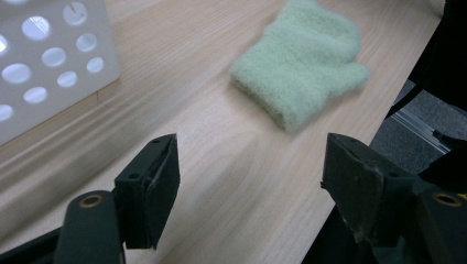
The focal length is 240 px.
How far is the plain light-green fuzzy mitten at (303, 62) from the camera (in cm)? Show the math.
True size ≈ 7.1 cm
Edges: (267, 27), (338, 95)
Size in pixels = √((338 - 267)² + (95 - 27)²) = 98 px
Depth = focal length × true size / size in pixels = 240 × 7.1 / 98 = 17.4 cm
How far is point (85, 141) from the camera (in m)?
0.125
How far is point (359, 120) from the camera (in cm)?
17.3
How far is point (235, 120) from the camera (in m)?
0.151
